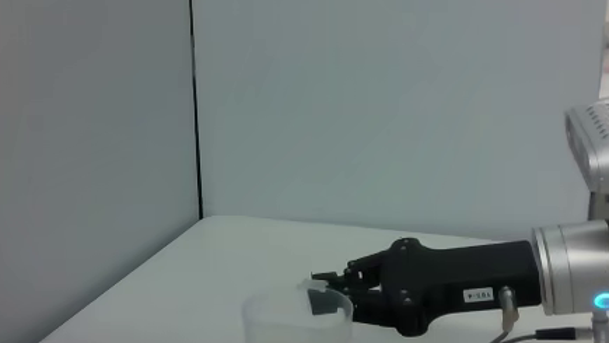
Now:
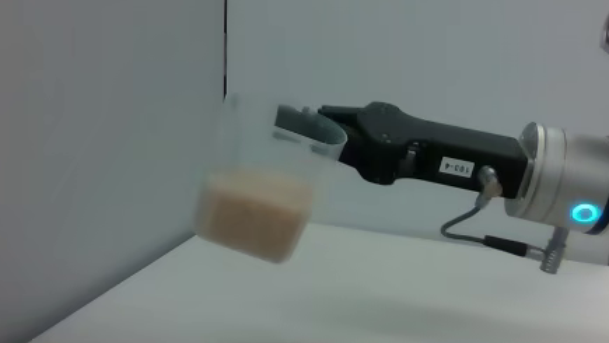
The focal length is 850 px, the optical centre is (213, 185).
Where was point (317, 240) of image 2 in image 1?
[296, 237]
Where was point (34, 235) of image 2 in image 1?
[8, 256]
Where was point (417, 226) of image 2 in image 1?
[395, 217]
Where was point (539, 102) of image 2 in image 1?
[509, 88]
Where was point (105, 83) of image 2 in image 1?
[72, 95]
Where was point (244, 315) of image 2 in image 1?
[227, 321]
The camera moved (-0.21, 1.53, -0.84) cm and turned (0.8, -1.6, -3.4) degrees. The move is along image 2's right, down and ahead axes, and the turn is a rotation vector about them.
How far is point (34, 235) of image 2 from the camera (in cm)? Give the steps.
Match in image 1: (8, 256)
Lens distortion: small
Without the rotation = (8, 256) rotated by (-0.8, 1.6, 3.4) degrees = (29, 256)
Shift in y = 256 - 235 = 21 px
Pixels from centre = 256 - 185 = 71 px
Depth = (focal length * move down - pixels from centre * move ahead) / shift = (850 * 1.53 - 71 * (-0.84)) / 21 = (1300.5 - (-59.64)) / 21 = 1360.14 / 21 = 64.8 cm
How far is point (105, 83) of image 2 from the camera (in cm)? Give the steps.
Match in image 1: (72, 95)
Lens distortion: small
Without the rotation = (72, 95) rotated by (-0.8, 1.6, 3.4) degrees = (102, 100)
Shift in y = 100 - 83 = 17 px
Pixels from centre = 100 - 185 = -85 px
Depth = (focal length * move down - pixels from centre * move ahead) / shift = (850 * 1.53 - (-85) * (-0.84)) / 17 = (1300.5 - 71.4) / 17 = 1229.1 / 17 = 72.3 cm
